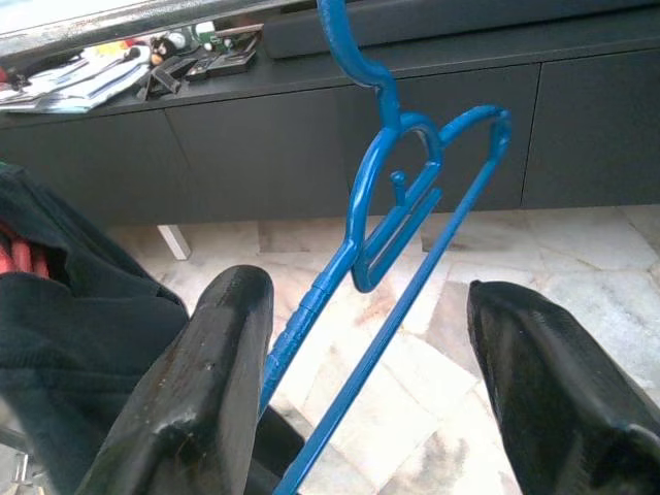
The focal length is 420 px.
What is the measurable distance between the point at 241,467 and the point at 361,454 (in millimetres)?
858

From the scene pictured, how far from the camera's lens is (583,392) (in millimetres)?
60

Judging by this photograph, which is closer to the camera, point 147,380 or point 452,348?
point 147,380

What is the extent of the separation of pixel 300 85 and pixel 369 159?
0.729 m

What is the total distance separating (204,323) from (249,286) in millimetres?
16

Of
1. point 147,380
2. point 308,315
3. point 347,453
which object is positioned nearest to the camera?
point 147,380

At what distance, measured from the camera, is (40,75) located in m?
1.002

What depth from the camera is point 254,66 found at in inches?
37.98

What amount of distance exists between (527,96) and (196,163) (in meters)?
0.741

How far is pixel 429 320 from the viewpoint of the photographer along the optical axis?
1.043m

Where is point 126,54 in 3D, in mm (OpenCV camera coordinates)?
(-562, -529, 1135)

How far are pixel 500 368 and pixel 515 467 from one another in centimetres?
1.8

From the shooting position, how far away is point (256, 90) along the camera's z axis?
85.9 cm

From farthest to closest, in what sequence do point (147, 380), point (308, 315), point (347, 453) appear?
point (347, 453) → point (308, 315) → point (147, 380)

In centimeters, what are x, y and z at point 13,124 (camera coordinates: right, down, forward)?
(-78.7, -30.5, 102.8)

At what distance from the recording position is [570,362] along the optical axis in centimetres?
6.4

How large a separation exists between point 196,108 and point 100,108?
243 mm

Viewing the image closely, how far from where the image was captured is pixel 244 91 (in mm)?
865

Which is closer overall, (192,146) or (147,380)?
(147,380)

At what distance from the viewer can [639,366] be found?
0.856 meters

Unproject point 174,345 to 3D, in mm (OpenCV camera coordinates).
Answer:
(-26, 17, 70)

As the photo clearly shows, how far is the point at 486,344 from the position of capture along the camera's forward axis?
0.296ft

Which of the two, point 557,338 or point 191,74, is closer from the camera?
point 557,338
